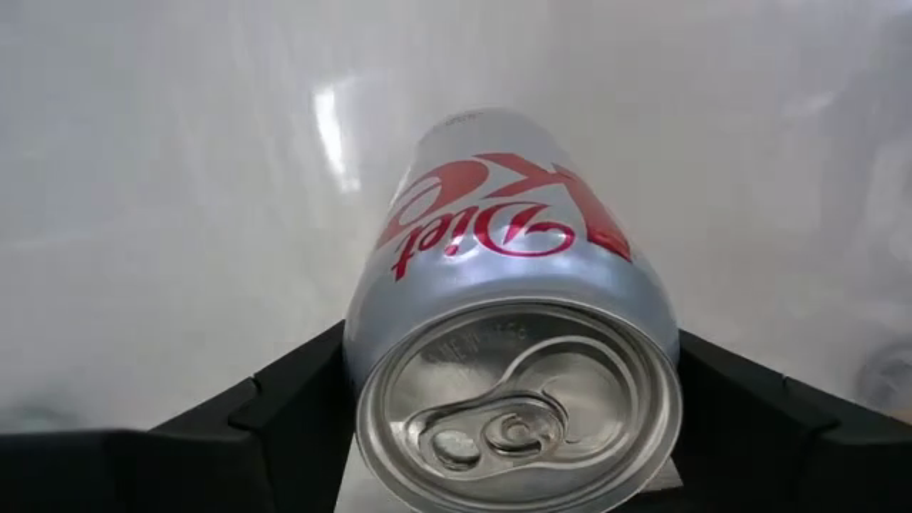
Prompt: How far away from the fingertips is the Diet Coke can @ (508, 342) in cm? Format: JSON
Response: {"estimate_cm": 2.9}

